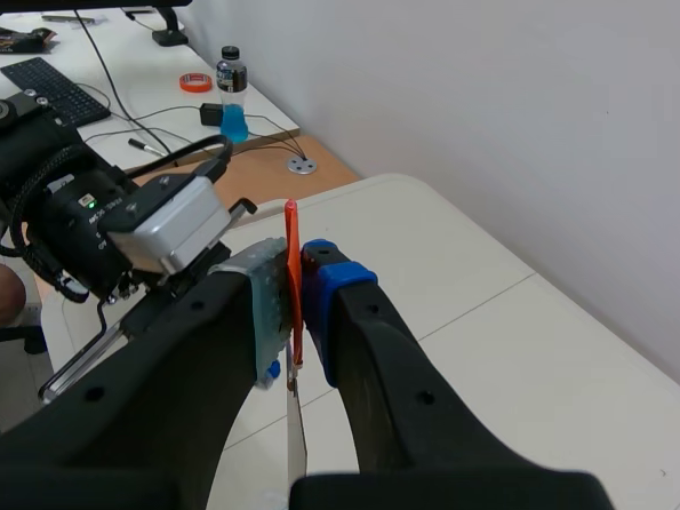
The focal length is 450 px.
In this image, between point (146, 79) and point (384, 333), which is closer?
point (384, 333)

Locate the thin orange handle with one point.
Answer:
(295, 262)

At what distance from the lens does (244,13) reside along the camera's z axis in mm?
1231

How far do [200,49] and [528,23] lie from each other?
1311 millimetres

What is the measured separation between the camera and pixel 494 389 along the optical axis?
18.39 inches

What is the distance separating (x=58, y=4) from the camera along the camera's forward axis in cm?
114.2

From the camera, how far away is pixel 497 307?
546 mm

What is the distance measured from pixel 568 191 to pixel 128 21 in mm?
1619

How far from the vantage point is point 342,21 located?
911mm

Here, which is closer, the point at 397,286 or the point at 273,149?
the point at 397,286

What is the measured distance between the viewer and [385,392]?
6.8 centimetres

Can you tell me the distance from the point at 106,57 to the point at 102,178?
136.0 cm

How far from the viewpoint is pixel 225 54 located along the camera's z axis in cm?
97.8

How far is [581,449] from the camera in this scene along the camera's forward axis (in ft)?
1.409

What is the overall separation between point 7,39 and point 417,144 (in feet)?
4.287

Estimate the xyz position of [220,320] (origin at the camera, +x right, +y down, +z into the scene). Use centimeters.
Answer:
(-2.3, 1.3, 8.7)

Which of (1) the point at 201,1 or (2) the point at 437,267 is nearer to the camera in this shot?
(2) the point at 437,267

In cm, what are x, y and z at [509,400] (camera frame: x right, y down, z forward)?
(17.4, 15.0, 45.9)
